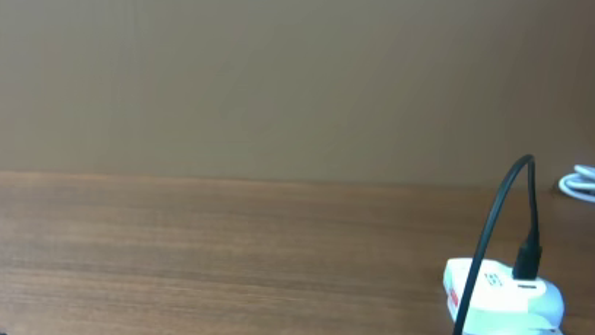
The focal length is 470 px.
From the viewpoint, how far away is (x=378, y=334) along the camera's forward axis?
0.38 meters

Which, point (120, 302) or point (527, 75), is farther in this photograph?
point (527, 75)

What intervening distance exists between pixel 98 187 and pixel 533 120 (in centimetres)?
56.3

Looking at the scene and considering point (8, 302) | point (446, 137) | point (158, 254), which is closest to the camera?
point (8, 302)

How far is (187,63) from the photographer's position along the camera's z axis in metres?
0.59

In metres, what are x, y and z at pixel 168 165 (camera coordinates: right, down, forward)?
(-0.181, -0.003, 0.646)

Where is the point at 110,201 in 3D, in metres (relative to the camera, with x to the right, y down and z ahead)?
(-0.236, 0.043, 0.572)

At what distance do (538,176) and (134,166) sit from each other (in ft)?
1.77

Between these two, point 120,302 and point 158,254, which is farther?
point 158,254

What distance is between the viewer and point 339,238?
516 mm

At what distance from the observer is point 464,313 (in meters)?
0.34

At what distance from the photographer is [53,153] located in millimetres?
640

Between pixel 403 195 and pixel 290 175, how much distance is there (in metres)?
0.15

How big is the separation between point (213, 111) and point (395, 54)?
237mm

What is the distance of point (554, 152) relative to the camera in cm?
63.8

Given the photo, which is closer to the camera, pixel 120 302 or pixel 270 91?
pixel 120 302

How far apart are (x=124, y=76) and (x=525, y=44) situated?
1.603 ft

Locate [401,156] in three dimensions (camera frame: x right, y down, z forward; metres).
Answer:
(0.134, -0.013, 0.641)

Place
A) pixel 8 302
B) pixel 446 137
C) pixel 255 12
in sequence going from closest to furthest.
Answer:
pixel 8 302
pixel 255 12
pixel 446 137

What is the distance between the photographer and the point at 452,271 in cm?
41.9

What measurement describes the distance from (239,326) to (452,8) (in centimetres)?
43.1

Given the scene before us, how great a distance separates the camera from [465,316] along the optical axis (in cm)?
34.4

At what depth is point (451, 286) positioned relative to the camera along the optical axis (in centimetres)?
41.4
